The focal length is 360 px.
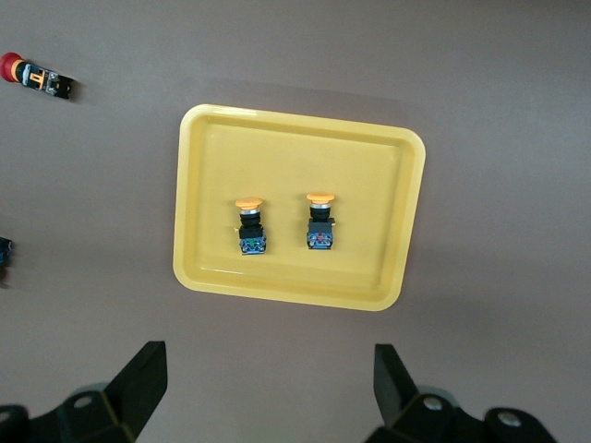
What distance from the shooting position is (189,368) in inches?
23.00

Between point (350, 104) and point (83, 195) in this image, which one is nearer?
point (350, 104)

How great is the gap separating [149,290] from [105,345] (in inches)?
4.97

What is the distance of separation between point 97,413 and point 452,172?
51.3cm

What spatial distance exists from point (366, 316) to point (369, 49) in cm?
38.9

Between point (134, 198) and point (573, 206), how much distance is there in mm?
647

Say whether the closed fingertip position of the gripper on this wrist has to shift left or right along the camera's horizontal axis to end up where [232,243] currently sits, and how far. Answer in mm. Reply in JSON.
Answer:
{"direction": "left", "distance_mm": 88}

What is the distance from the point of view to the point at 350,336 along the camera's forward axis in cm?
56.7

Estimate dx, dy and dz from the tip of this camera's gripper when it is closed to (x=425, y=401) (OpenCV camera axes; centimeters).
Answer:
(4.9, -0.6, -5.8)

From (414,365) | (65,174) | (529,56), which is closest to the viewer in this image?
(529,56)

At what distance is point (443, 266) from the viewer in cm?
54.1

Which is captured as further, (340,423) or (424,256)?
(340,423)

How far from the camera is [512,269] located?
1.771ft

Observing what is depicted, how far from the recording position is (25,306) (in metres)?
0.567

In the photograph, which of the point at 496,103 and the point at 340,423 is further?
the point at 340,423

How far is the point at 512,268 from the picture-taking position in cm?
54.0

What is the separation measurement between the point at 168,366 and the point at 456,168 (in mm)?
547

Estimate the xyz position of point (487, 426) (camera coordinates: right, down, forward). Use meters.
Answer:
(0.052, 0.056, 0.097)

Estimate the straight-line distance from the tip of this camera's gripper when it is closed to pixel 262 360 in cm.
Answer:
44.8

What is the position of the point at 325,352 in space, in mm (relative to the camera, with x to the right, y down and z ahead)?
(44, 208, 574)

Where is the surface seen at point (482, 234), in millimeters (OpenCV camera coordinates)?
(275, 18, 530)

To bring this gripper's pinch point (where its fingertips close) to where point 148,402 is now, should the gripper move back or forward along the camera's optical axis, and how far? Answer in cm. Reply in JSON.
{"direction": "back", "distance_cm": 3.2}

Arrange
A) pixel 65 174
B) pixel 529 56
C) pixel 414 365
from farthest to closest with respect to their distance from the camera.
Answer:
1. pixel 414 365
2. pixel 65 174
3. pixel 529 56

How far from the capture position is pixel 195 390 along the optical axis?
1.944ft

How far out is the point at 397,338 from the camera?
1.857 ft

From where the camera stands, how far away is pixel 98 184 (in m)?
0.524

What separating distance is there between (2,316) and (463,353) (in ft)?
2.438
